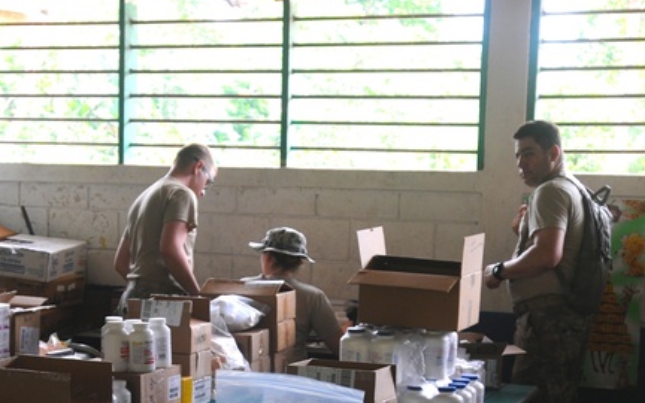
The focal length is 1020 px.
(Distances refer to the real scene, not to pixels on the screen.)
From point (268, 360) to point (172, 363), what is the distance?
0.66 meters

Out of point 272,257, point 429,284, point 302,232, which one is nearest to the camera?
point 429,284

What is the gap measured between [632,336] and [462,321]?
180 centimetres

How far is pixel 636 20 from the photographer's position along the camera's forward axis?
203 inches

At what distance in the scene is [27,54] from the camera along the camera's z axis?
241 inches

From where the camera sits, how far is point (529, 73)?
5239 millimetres

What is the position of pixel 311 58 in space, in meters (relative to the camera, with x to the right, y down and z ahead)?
(-0.06, -0.79, 5.61)

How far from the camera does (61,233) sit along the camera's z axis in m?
5.97

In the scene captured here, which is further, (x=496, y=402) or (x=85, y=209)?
(x=85, y=209)

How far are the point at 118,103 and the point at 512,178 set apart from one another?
90.7 inches

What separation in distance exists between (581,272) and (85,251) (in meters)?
2.87

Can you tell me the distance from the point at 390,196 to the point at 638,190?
4.09 ft

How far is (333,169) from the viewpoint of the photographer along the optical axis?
5520 millimetres

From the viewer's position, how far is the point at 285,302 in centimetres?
429

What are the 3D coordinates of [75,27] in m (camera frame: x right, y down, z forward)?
(-1.47, -1.04, 5.99)

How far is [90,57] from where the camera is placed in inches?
235

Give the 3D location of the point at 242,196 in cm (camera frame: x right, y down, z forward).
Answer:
(-45, -3, 565)

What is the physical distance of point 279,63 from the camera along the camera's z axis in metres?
5.63

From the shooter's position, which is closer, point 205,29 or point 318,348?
point 318,348

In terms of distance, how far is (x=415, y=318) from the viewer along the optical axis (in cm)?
366

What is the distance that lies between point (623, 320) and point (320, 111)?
6.31ft

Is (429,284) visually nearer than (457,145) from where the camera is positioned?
Yes

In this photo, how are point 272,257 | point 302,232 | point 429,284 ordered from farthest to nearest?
point 302,232
point 272,257
point 429,284
